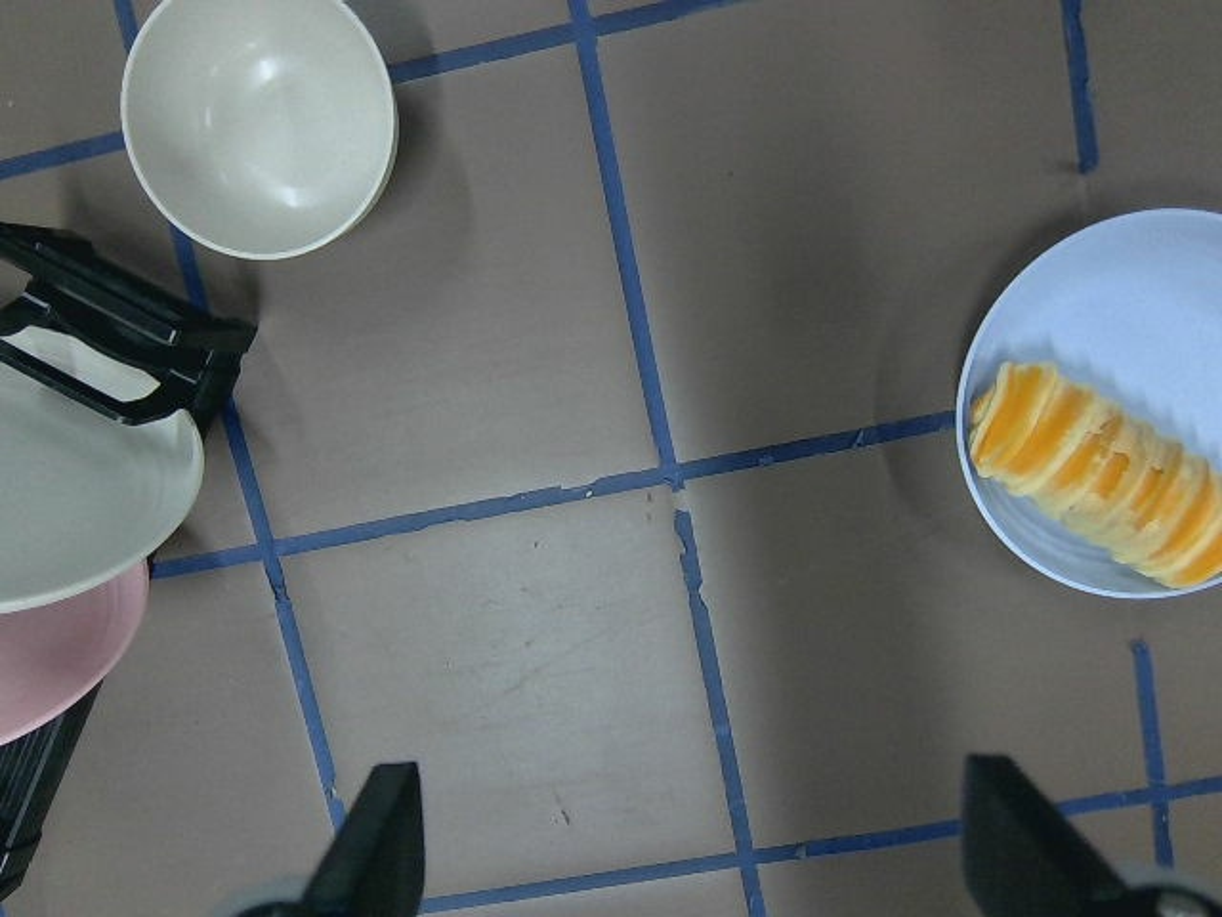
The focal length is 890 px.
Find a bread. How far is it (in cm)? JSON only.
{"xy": [1062, 447], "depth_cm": 43.6}
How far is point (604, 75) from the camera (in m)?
0.465
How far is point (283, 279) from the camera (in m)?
0.493
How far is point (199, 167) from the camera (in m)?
0.462
